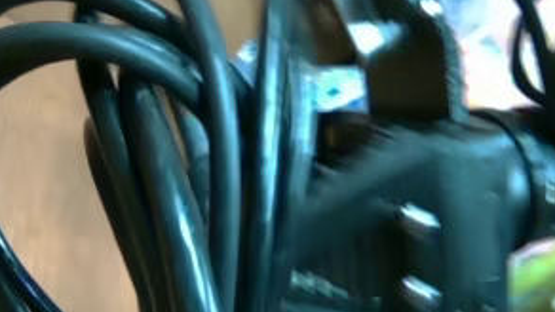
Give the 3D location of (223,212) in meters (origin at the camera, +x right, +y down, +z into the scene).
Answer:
(-0.008, 0.008, 0.084)

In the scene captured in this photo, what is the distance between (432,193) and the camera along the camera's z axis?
170 mm

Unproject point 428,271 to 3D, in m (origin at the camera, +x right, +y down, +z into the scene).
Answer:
(0.041, 0.032, 0.173)

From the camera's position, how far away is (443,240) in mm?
171

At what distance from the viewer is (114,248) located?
616 millimetres

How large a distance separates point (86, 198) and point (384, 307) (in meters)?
0.518

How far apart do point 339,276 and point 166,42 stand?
0.108 metres

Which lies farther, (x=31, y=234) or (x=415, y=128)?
(x=31, y=234)

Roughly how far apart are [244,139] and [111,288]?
0.529 meters

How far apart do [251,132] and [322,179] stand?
8.4 cm

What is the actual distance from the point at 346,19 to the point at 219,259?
145 millimetres

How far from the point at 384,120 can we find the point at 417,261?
0.057 metres

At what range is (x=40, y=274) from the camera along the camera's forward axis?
53.6cm

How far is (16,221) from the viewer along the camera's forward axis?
558 mm

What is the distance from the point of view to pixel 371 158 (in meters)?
0.177

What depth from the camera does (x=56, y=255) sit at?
0.562m

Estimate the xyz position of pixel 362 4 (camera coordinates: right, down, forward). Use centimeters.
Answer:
(2.7, -5.0, 21.0)

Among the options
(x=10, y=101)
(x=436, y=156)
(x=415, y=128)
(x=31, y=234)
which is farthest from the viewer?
(x=10, y=101)

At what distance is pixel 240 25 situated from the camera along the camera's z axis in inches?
32.81

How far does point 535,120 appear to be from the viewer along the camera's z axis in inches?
9.52

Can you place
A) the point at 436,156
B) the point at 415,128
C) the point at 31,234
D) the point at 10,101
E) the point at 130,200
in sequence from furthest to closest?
the point at 10,101, the point at 31,234, the point at 415,128, the point at 436,156, the point at 130,200

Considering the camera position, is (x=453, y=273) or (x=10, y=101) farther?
(x=10, y=101)

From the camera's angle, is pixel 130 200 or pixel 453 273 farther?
pixel 453 273
